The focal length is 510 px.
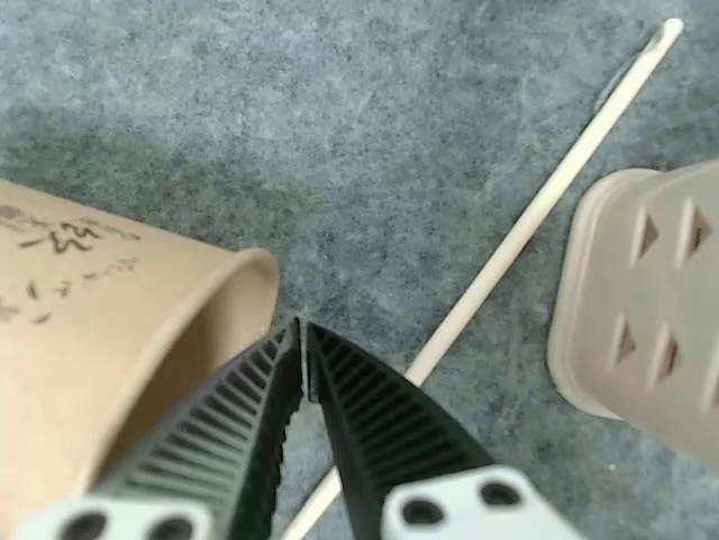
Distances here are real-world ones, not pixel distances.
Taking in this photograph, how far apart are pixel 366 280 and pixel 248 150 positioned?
0.05m

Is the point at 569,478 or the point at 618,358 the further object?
the point at 569,478

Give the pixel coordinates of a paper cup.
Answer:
(125,316)

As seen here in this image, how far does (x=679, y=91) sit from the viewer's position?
0.15 meters

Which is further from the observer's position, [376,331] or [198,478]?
[376,331]

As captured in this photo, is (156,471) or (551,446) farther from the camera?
(551,446)

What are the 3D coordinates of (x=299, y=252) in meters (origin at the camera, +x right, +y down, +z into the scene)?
(-0.018, -0.006, 0.149)

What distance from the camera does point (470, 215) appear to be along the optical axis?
151mm

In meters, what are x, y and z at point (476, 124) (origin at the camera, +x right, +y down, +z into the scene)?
(0.035, -0.044, 0.150)

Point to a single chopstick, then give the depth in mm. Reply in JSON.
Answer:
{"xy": [539, 215], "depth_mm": 152}

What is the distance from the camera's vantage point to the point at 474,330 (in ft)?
0.51

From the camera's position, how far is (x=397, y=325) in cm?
15.2

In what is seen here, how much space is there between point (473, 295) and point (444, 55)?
0.232 ft

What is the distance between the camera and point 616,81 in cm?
15.2

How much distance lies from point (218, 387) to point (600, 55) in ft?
0.47

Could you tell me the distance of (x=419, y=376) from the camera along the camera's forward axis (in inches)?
5.99

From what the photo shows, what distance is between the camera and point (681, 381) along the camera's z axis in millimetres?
110

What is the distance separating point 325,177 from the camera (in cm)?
14.8
